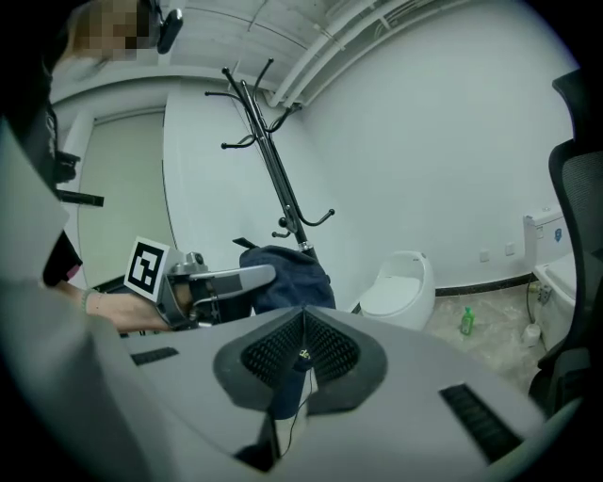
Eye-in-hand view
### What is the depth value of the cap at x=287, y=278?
It's roughly 18.0 cm from the lens.

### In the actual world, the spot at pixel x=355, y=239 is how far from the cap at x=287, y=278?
About 157.5 cm, straight-line.

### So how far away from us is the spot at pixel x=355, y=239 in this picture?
It's roughly 161.6 cm from the lens.

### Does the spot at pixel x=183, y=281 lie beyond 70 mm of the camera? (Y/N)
Y

